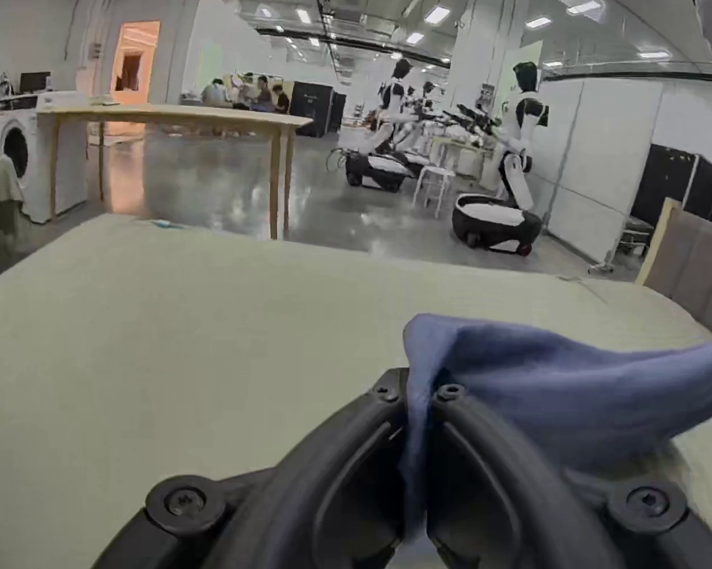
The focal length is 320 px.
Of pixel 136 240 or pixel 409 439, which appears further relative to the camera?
pixel 136 240

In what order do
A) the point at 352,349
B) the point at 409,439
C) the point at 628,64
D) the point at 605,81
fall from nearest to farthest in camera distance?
the point at 409,439
the point at 352,349
the point at 605,81
the point at 628,64

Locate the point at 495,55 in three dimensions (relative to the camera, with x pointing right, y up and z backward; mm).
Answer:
(2344, 3984, -4269)

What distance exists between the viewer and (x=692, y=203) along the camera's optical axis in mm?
2275

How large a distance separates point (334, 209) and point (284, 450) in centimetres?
260.5

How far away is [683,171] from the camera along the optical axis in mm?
2279

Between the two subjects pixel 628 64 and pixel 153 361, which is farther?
pixel 628 64

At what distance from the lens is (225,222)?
2.269 metres

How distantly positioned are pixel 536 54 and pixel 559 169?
4.341 ft

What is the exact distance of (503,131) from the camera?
6.150ft

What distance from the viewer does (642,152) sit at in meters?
1.730

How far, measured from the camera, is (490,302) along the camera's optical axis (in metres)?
0.745

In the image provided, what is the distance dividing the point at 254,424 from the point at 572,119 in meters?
3.659

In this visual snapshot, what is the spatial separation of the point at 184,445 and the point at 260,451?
9.4 cm

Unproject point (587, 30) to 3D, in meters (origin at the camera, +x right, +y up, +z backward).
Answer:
(5.702, 6.352, -4.840)

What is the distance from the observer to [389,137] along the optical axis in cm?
357.5

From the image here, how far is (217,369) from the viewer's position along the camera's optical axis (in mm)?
454

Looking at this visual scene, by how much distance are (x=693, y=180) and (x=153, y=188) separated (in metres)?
6.002

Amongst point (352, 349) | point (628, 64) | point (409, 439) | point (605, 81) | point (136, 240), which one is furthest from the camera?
point (628, 64)

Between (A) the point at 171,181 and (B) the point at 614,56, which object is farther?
(B) the point at 614,56

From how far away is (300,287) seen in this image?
2.289 feet

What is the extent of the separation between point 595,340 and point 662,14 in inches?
328.40

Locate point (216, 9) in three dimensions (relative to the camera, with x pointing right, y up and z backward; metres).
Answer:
(-3.302, 5.468, -4.717)
